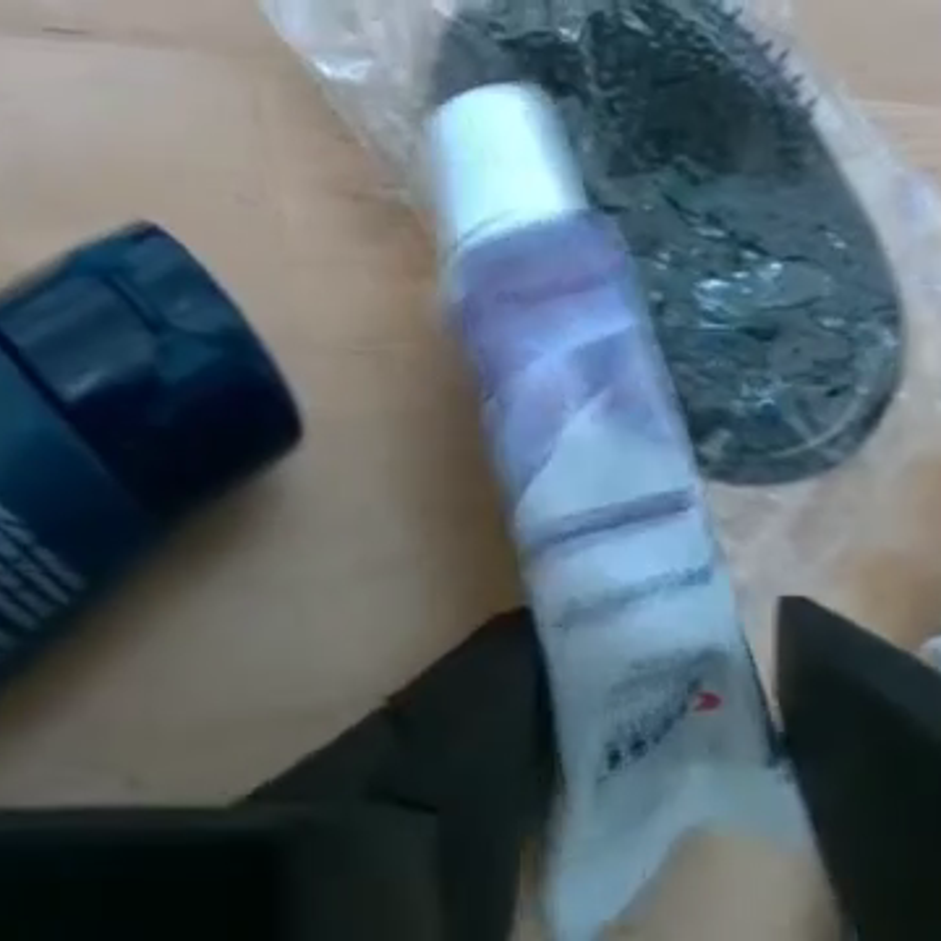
Quick one: lateral offset from the jaws to the wrapped grey disc located at (x=733, y=249)? [mm] Answer in a sentence.

With respect to the gripper tips, the lateral displacement of the wrapped grey disc located at (x=733, y=249) is 11mm to the right.

By how much should the gripper move forward to bring its tips level with the wrapped grey disc located at (x=733, y=249)? [mm] Answer in a sentence.

Ignoring sideways offset, the wrapped grey disc located at (x=733, y=249) is ahead of the fingertips along the gripper's axis by 16mm.

Along the gripper frame's vertical axis, how far is the wrapped grey disc located at (x=733, y=249) from where the gripper points? [mm] Answer in a sentence.

The gripper's vertical error to the wrapped grey disc located at (x=733, y=249), expressed in its own frame, is 46mm up.

